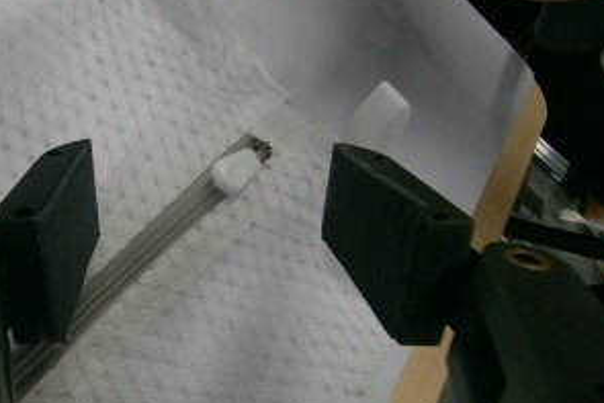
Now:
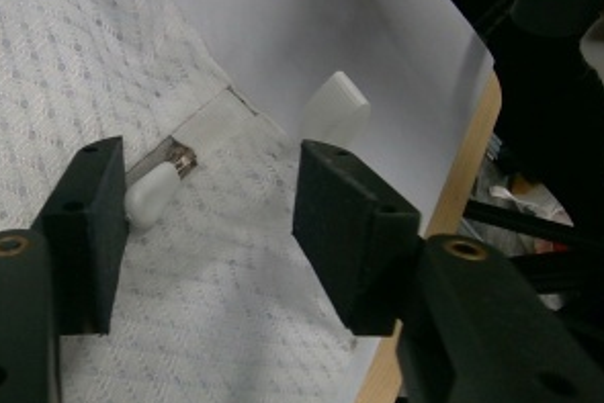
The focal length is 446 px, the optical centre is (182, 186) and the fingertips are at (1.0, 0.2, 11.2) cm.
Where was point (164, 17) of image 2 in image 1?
[234, 47]
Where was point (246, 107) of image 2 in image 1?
[302, 118]
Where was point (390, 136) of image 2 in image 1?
[431, 144]
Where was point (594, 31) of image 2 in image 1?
out of view
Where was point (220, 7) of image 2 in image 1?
[278, 37]
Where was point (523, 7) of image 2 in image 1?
[544, 28]
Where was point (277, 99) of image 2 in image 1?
[328, 110]
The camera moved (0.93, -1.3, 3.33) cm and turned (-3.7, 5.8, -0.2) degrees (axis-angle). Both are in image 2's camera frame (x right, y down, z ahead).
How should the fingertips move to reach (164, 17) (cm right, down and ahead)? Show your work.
In image 1: (234, 47)
Lens distortion: small
Corrected for the turn = (234, 47) rotated by (3.7, -5.8, 0.2) degrees = (190, 16)
Shift in x = 190 − 164 = 26 px
Pixels from centre = 190 − 182 = 8 px
Depth = (focal length × move right − pixels from centre × move ahead) / shift = (446 × 0.93 − 8 × 3.33) / 26 = (414.78 − 26.64) / 26 = 388.14 / 26 = 14.9 cm
Right of the camera = (x − centre x) × depth / focal length = (164 − 182) × 14.9 / 446 = -0.6 cm
Down from the camera = (y − centre y) × depth / focal length = (17 − 186) × 14.9 / 446 = -5.6 cm
Offset = (right, down, depth) − fingertips = (-0.6, -5.6, 14.9) − (1.0, 0.2, 11.2) = (-1.6, -5.8, 3.7) cm
If I closed now, would that point be between the fingertips? no
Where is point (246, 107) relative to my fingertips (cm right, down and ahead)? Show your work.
In image 1: (302, 118)
Lens distortion: small
Corrected for the turn = (302, 118) rotated by (3.7, -5.8, 0.2) degrees = (256, 90)
Shift in y = 90 − 107 = -17 px
Pixels from centre = 90 − 186 = -96 px
Depth = (focal length × move down − pixels from centre × move ahead) / shift = (446 × (-1.3) − (-96) × 3.33) / (-17) = (-579.8 − (-319.68)) / (-17) = -260.12 / (-17) = 15.3 cm
Right of the camera = (x − centre x) × depth / focal length = (246 − 182) × 15.3 / 446 = 2.2 cm
Down from the camera = (y − centre y) × depth / focal length = (107 − 186) × 15.3 / 446 = -2.7 cm
Offset = (right, down, depth) − fingertips = (2.2, -2.7, 15.3) − (1.0, 0.2, 11.2) = (1.2, -2.9, 4.1) cm
If I closed now, would that point be between the fingertips? no
